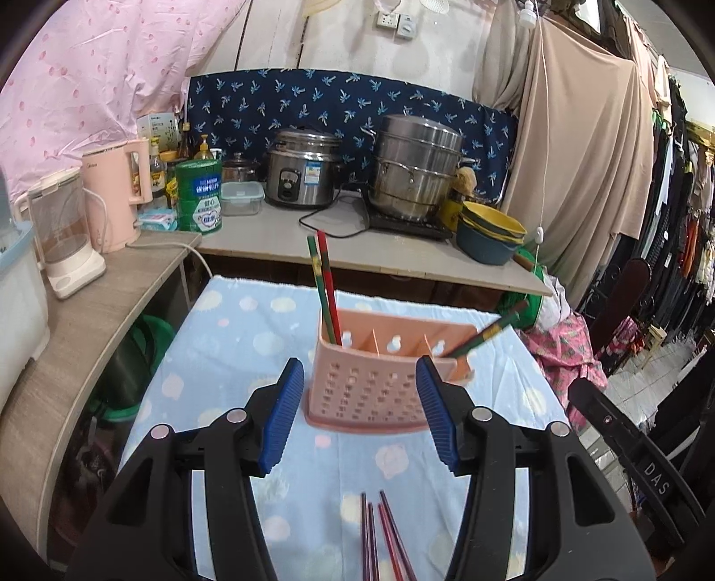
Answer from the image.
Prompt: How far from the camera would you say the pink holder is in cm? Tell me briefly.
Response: 26.8 centimetres or so.

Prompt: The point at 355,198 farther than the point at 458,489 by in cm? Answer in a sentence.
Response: That's about 86.8 centimetres.

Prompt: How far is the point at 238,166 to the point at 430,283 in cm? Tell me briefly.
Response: Close to 81.5 centimetres.

